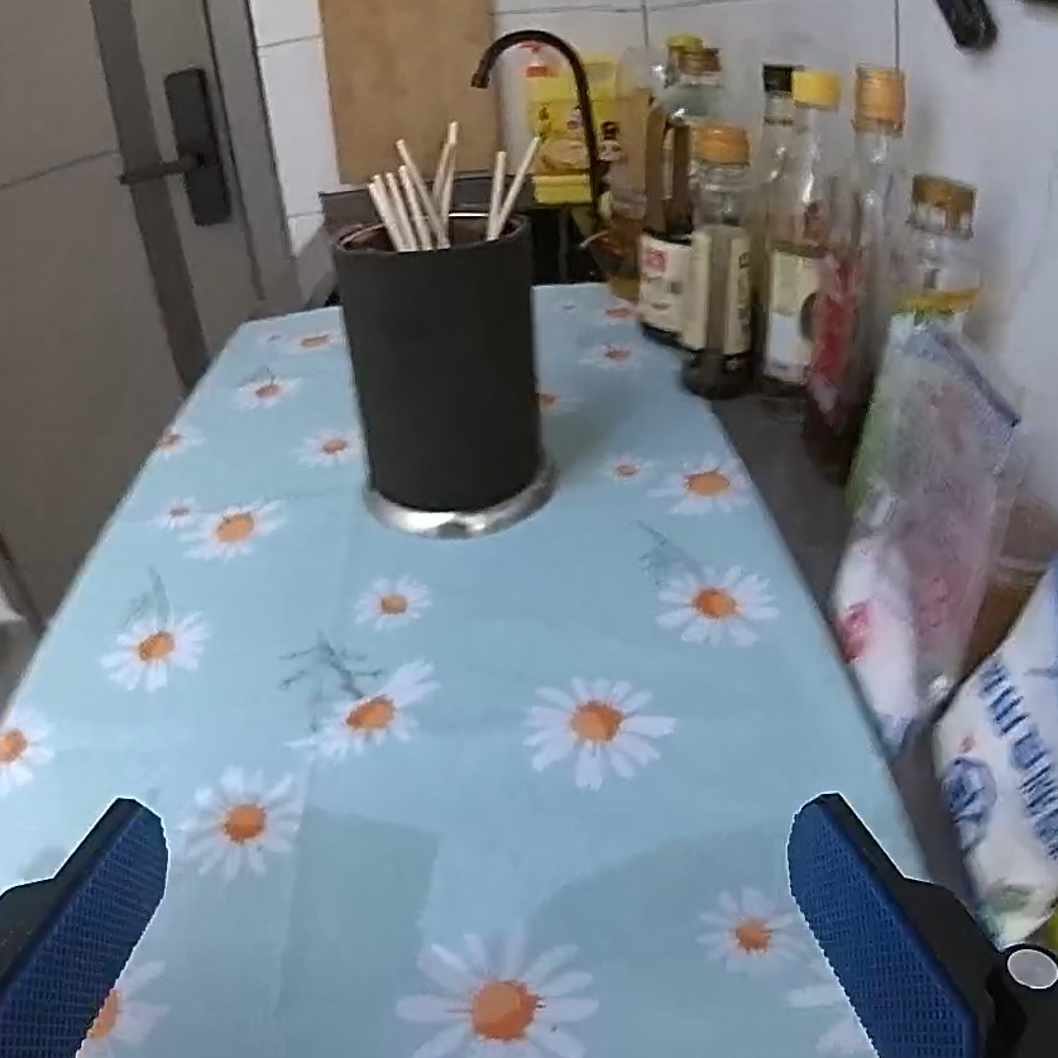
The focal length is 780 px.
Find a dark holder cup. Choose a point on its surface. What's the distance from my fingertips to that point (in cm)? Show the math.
Where the fingertips would meet: pixel (474, 801), depth ~ 12.9 cm
Dark holder cup: pixel (437, 325), depth ~ 36.8 cm
Forward = object depth - fingertip depth = 36.8 - 12.9 = 23.9 cm
Right of the fingertips ~ -1.6 cm
Down from the fingertips ~ -16.4 cm
Total distance = sqrt(forward**2 + right**2 + down**2) = sqrt(23.9**2 + (-1.6)**2 + (-16.4)**2) = 29.0 cm
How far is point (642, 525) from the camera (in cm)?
43.2
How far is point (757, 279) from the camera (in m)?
0.485
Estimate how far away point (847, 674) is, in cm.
32.9
